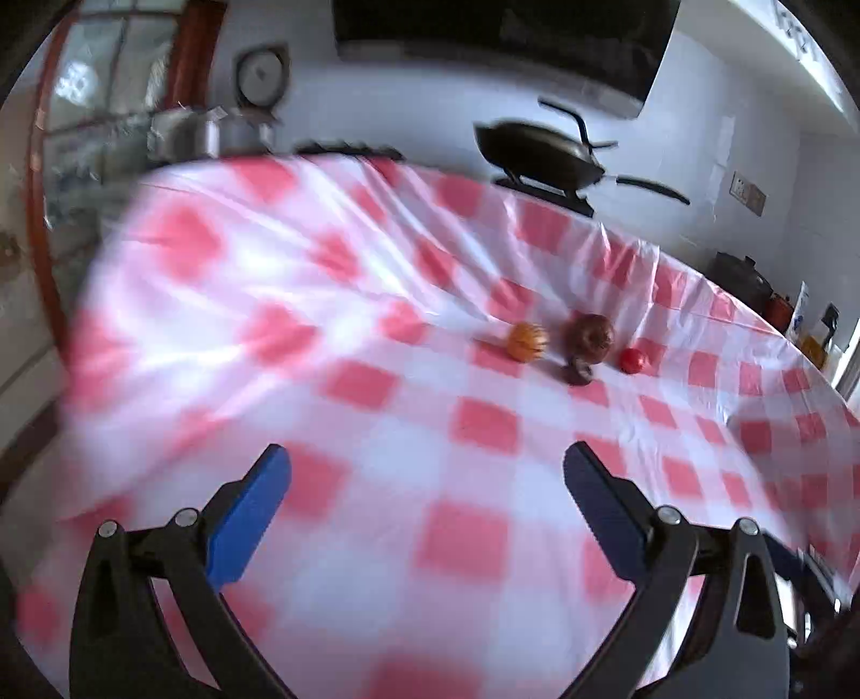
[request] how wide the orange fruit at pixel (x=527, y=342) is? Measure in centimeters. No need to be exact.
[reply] 5 cm
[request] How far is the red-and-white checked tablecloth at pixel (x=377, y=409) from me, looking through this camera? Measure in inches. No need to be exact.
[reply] 10 in
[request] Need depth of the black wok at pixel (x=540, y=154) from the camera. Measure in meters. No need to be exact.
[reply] 0.52 m
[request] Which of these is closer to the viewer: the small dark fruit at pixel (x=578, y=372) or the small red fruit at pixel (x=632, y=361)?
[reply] the small dark fruit
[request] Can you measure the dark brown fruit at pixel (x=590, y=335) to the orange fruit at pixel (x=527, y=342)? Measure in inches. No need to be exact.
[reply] 4 in
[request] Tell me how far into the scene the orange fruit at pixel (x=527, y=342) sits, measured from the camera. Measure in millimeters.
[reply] 350 mm
